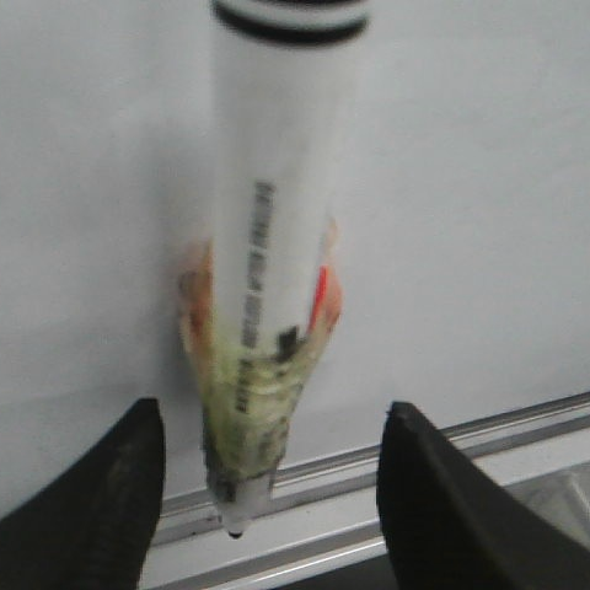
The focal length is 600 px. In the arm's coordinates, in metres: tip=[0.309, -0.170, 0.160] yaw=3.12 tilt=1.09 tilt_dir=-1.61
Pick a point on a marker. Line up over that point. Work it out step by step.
Marker: at (261, 295)
Spot straight below the gripper: (275, 442)
Error right in the image ≈ -0.006 m
Error up in the image ≈ 0.000 m
Image right, in the arm's axes = (cos(yaw), sin(yaw)) = (cos(3.12), sin(3.12)) = (-1.000, 0.022)
Image up, in the arm's axes = (-sin(yaw), cos(yaw)) = (-0.022, -1.000)
Move = error right × image right + error up × image up = -0.006 × (-1.000, 0.022) + 0.000 × (-0.022, -1.000) = (0.006, 0.000) m
New position = tip + move = (0.309, -0.170) + (0.006, 0.000) = (0.315, -0.170) m
Length of the move = √(0.006² + 0.000²) = 0.006 m
Lined up to begin with (within 0.02 m)? 0.006 < 0.02, so yes
